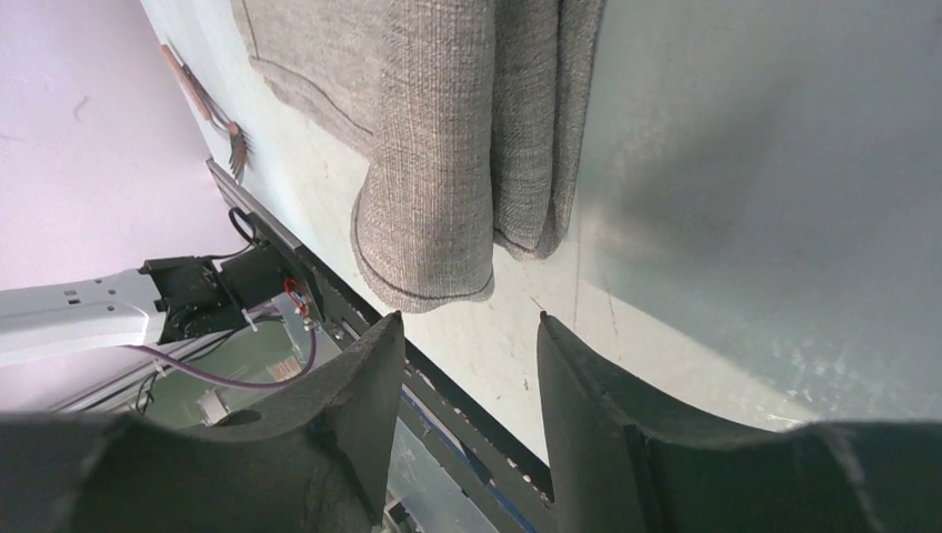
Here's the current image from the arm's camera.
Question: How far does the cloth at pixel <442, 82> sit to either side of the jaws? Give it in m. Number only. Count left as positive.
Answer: 0.006

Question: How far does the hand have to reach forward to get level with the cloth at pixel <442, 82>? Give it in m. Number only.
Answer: 0.018

